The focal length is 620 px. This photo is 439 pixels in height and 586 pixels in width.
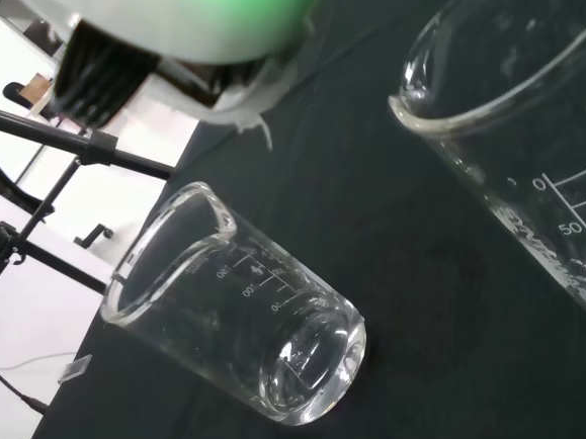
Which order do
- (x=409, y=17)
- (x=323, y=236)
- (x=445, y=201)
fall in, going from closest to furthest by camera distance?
1. (x=445, y=201)
2. (x=323, y=236)
3. (x=409, y=17)

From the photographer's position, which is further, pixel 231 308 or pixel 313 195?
pixel 313 195

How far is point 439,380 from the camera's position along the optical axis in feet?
0.770

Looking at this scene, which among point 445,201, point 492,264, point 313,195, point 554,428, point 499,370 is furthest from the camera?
point 313,195

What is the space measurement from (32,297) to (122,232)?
2.516 metres

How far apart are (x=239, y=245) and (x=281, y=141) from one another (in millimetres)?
293

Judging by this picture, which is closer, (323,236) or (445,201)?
(445,201)

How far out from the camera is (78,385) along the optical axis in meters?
0.512

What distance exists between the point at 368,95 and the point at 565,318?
10.43 inches

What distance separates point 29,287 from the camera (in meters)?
2.036

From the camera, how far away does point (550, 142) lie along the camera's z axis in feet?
0.463

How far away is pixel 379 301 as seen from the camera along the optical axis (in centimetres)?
29.0

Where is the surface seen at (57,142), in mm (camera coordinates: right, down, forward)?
(-275, -90, 727)

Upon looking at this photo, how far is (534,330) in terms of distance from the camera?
8.59 inches

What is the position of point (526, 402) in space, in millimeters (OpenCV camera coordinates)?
(76, 60, 203)

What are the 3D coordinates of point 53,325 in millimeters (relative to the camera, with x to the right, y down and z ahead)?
(-789, 349, 2045)

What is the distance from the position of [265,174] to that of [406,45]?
14.6 cm

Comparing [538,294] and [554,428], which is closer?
[554,428]

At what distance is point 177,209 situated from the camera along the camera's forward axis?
26.9cm

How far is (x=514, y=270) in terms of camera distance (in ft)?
0.793

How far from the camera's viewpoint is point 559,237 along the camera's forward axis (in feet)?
0.559

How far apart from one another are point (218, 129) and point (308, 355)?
463 millimetres
